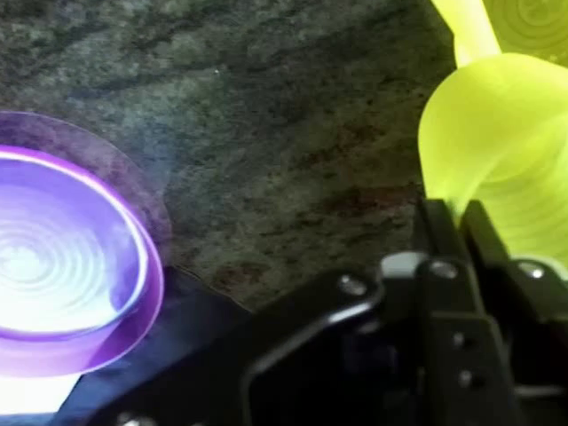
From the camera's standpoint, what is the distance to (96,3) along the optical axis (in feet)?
1.119

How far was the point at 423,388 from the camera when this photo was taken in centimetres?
9.0

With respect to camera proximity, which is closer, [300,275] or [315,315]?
[315,315]

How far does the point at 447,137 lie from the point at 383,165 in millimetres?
222

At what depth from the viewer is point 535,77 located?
17.9 cm

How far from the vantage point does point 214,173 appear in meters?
0.404

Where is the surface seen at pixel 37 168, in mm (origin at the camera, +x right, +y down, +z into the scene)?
(-144, -27, 393)

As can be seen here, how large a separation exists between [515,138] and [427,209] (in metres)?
0.027

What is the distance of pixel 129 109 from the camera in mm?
378

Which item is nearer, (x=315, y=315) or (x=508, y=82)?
(x=315, y=315)

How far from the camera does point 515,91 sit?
0.172m

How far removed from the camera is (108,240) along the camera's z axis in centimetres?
42.7

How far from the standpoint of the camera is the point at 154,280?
0.429 meters

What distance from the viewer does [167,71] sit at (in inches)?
14.34

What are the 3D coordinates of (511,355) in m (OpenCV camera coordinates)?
(0.044, 0.027, 0.124)

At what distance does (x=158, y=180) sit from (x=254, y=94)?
0.083 meters

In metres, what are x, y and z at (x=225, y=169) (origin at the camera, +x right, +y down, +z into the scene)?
(-0.035, -0.027, 0.403)

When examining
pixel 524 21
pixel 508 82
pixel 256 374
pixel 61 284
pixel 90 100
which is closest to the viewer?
pixel 256 374

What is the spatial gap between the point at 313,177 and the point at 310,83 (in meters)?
0.065

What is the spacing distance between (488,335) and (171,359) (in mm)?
415

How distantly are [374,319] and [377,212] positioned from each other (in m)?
0.310

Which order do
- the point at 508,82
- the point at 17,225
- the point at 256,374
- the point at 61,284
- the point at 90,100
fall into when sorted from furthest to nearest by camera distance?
1. the point at 61,284
2. the point at 17,225
3. the point at 90,100
4. the point at 508,82
5. the point at 256,374

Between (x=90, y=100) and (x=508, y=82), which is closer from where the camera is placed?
(x=508, y=82)
